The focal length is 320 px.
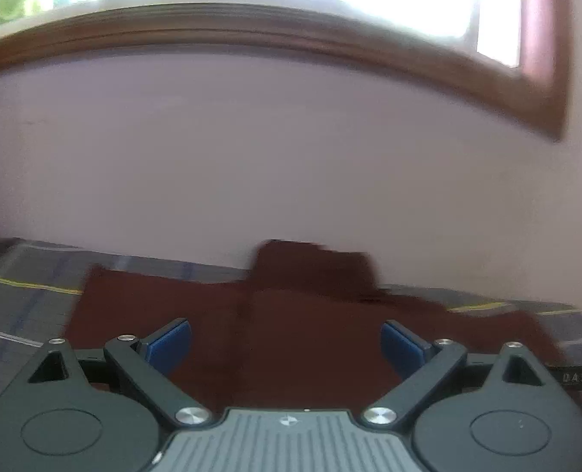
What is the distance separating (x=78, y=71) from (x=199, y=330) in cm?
41.8

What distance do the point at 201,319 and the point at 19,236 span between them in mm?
434

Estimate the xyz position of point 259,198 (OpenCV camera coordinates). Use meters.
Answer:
(-0.044, -0.054, 0.448)

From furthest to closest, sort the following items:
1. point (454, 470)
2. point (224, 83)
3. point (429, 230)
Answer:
point (429, 230), point (224, 83), point (454, 470)

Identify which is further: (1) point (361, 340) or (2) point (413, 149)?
(2) point (413, 149)

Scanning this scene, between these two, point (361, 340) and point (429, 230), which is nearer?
point (361, 340)

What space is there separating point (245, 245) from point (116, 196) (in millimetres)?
213

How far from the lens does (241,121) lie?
40.9 centimetres

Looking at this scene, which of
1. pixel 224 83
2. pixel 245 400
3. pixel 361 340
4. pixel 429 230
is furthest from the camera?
pixel 429 230

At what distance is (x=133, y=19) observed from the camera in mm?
326

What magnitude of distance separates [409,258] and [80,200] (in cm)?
53.8

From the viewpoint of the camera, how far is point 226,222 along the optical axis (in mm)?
457

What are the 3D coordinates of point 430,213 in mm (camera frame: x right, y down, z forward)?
(221, -38, 472)

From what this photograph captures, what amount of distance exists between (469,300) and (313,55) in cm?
45.7

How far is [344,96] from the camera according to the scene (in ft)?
1.327

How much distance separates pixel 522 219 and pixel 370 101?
368 millimetres

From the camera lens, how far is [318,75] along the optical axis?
0.393 meters

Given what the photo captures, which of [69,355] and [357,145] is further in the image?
[357,145]

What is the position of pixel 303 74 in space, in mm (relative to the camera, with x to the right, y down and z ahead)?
(17, -217, 391)

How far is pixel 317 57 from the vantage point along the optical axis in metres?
0.384

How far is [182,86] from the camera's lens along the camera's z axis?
385 mm

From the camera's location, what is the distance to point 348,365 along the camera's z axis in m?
0.290

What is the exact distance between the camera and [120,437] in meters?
0.046
